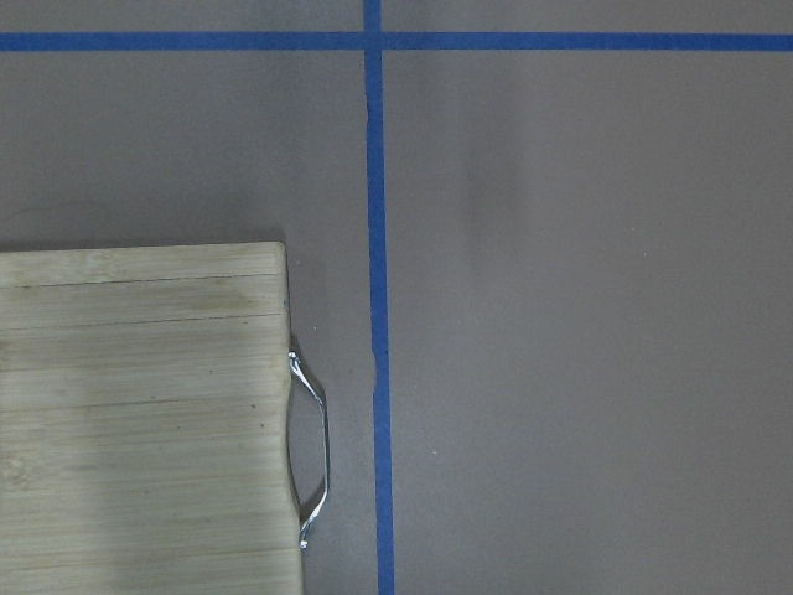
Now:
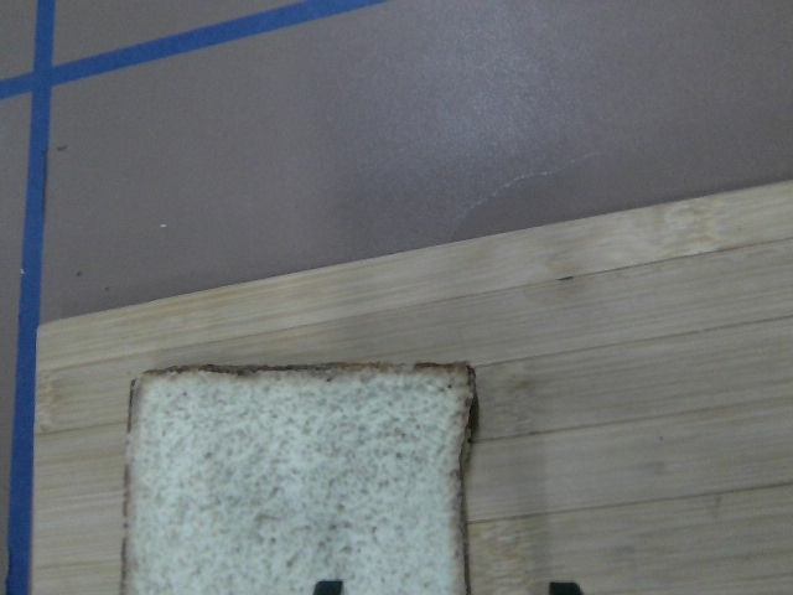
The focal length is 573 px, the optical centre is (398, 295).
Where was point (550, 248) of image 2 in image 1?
[19, 267]
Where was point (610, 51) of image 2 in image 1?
[91, 132]
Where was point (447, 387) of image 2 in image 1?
out of view
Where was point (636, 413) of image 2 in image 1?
[55, 365]
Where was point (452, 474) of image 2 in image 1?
out of view
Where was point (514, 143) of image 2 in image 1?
[21, 185]
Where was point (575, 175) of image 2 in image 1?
[57, 214]
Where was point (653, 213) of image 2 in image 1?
[81, 255]
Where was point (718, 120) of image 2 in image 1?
[146, 194]
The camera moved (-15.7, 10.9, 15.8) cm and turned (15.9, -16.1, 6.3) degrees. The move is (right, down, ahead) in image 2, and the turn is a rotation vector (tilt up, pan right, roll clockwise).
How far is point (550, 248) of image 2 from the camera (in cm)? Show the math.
Match in image 1: (19, 267)
Lens distortion: small
Corrected for the turn = (19, 267) rotated by (-15.9, 16.1, -6.3) degrees = (219, 452)
Shift in x = 219 - 550 = -331 px
Pixels from centre = 219 - 398 = -179 px
Depth = (focal length · move right - pixels from centre · move ahead) / shift = (573 · (-15.7) - (-179) · 15.8) / (-331) = (-8996.1 - (-2828.2)) / (-331) = -6167.9 / (-331) = 18.6 cm
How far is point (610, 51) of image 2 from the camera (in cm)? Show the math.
Match in image 1: (91, 132)
Lens distortion: small
Corrected for the turn = (91, 132) rotated by (-15.9, 16.1, -6.3) degrees = (276, 325)
Shift in x = 276 - 610 = -334 px
Pixels from centre = 276 - 398 = -122 px
Depth = (focal length · move right - pixels from centre · move ahead) / shift = (573 · (-15.7) - (-122) · 15.8) / (-334) = (-8996.1 - (-1927.6)) / (-334) = -7068.5 / (-334) = 21.2 cm
